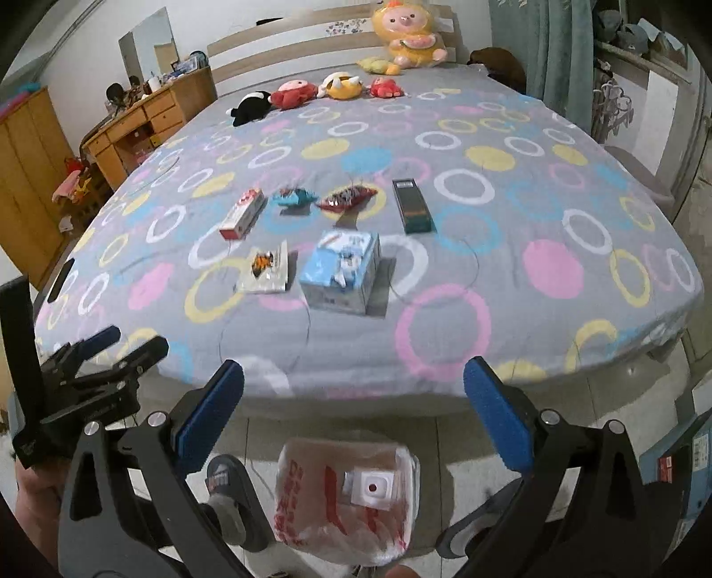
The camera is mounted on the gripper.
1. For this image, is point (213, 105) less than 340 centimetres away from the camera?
yep
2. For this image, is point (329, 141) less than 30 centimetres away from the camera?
nope
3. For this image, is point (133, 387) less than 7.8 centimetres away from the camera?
nope
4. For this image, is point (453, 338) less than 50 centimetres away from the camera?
yep
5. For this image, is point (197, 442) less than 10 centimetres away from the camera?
yep
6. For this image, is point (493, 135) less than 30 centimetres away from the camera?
nope
